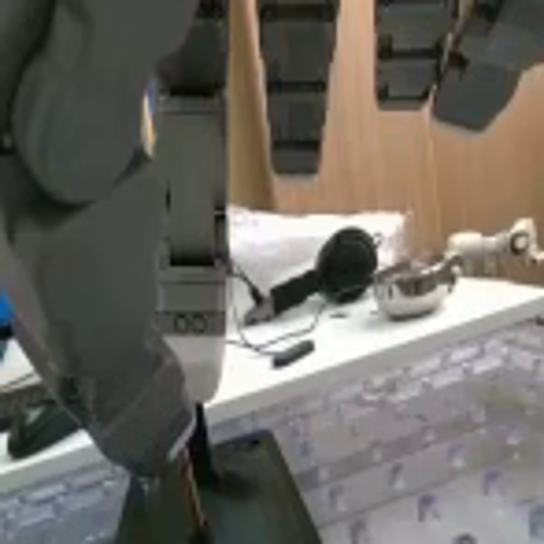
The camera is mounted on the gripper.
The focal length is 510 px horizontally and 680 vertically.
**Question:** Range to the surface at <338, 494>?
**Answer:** 19 cm

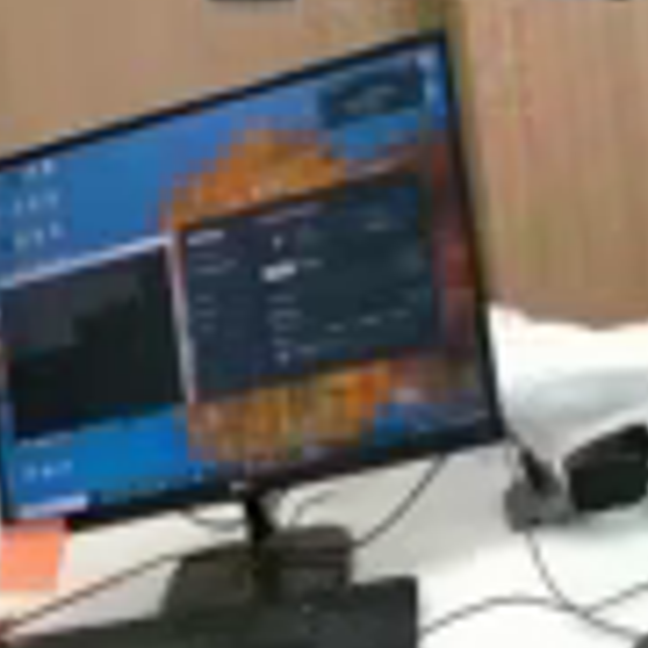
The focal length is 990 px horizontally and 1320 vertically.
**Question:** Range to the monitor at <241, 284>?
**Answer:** 103 cm

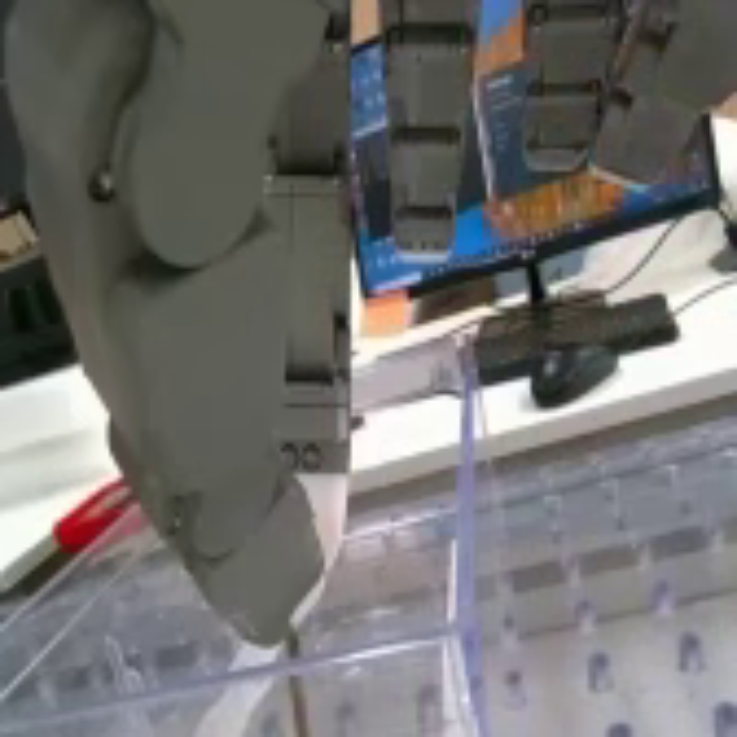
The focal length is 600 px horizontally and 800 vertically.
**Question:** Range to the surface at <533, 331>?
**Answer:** 82 cm

